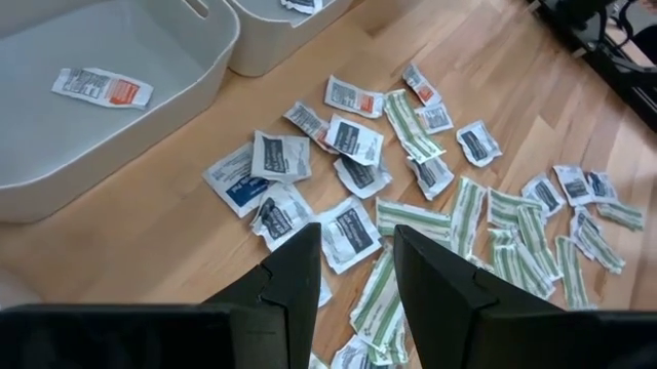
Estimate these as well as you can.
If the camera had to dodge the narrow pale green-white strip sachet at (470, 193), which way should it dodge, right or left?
left

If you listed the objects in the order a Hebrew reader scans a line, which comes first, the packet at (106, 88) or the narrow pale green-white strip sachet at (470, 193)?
the narrow pale green-white strip sachet

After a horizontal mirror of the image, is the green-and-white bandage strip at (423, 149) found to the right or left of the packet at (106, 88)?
left

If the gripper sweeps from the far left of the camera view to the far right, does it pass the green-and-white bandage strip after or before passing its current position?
after

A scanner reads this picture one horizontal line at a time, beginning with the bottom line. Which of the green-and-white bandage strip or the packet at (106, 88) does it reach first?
the green-and-white bandage strip

